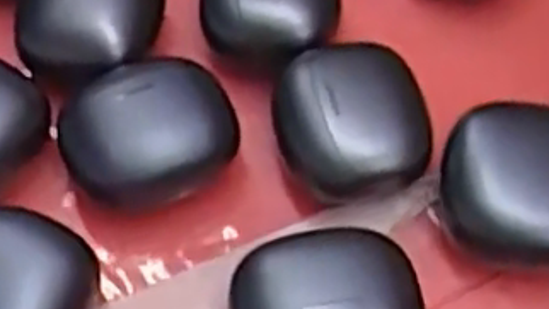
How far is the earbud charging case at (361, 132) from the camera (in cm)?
36.6
